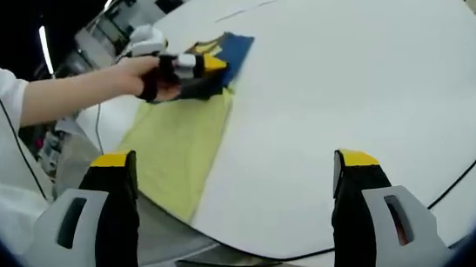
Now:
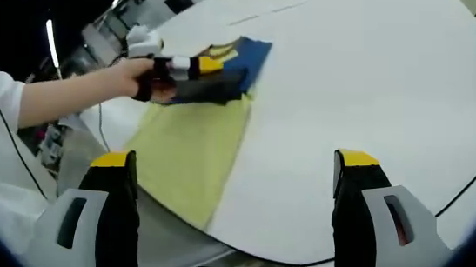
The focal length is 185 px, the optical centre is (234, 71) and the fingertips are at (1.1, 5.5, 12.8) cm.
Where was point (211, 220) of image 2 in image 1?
[195, 213]
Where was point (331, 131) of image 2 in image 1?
[312, 123]
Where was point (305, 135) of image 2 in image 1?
[286, 127]
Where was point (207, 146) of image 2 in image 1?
[192, 142]
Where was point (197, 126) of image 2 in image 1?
[182, 122]
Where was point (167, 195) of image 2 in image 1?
[156, 190]
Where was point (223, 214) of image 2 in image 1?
[205, 207]
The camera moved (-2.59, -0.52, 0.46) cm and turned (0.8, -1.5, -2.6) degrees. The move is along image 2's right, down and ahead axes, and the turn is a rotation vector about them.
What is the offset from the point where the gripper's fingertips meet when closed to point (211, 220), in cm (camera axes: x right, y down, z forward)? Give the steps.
Match in image 1: (195, 213)
Lens distortion: too large to triangulate
Depth by eye ~ 19.1 cm
Right of the camera ~ -3.1 cm
Down from the camera ~ 20.3 cm
Offset = (right, down, depth) - fingertips = (-3.1, 20.3, 19.1) - (1.1, 5.5, 12.8) = (-4.2, 14.8, 6.3) cm
Would closing now pinch that exact spot? no
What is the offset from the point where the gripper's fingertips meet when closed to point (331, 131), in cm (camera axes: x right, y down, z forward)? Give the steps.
Match in image 1: (312, 123)
Lens distortion: too large to triangulate
Depth by eye ~ 20.5 cm
Right of the camera ~ 12.4 cm
Down from the camera ~ 7.7 cm
Offset = (right, down, depth) - fingertips = (12.4, 7.7, 20.5) - (1.1, 5.5, 12.8) = (11.3, 2.2, 7.7) cm
Would closing now pinch that exact spot? no
